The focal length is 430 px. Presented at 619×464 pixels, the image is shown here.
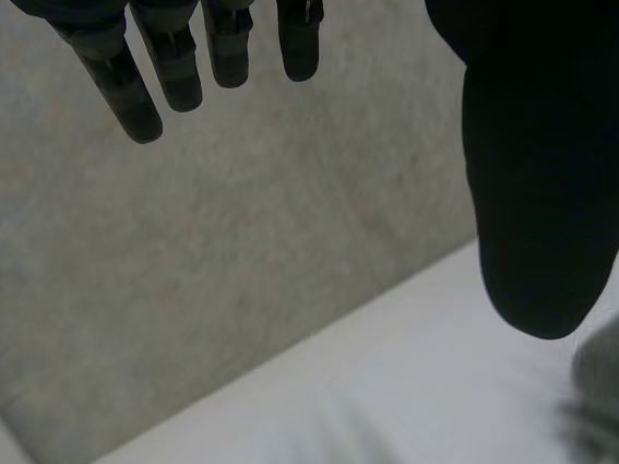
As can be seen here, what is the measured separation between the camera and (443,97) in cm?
65.2

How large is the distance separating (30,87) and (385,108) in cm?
47.5

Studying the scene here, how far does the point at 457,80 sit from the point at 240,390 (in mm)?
547

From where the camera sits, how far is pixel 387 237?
2.196 feet

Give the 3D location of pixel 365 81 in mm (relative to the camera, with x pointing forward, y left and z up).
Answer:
(620, -80, 216)

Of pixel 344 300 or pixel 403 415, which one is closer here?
pixel 403 415

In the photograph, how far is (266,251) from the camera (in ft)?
2.057

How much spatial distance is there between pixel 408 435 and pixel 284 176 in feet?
1.278

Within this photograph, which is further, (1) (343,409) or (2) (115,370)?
(2) (115,370)

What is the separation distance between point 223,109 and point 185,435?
0.421 m

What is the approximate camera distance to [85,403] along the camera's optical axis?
609 millimetres

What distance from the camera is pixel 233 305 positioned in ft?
2.061

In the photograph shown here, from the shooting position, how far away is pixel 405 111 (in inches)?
25.26

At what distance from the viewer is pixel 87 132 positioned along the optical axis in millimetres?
568

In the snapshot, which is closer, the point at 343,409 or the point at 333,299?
the point at 343,409

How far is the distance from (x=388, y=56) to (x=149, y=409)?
62.0cm

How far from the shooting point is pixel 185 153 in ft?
1.929

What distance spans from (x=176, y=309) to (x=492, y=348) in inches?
16.84

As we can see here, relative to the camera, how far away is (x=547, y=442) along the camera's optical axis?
0.266 meters

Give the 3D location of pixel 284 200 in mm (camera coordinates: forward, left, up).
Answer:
(621, 36, 45)

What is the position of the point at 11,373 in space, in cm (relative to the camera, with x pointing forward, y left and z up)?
(58.3, 40.9, -19.5)
